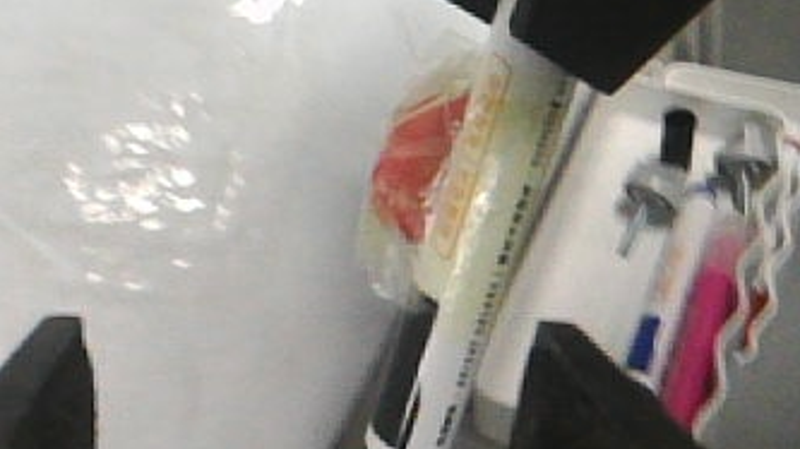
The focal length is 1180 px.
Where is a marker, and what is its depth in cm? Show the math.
Pixel: (503, 159)
Edges: (431, 212), (524, 243)
Apparent size = sqrt((524 - 431)^2 + (243 - 212)^2) = 98 px
True size: about 1.6 cm
Distance = focal length * true size / apparent size = 1180 * 1.6 / 98 = 19.3 cm
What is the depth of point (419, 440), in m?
0.20
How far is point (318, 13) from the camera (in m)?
0.32
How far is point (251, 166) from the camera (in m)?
0.29
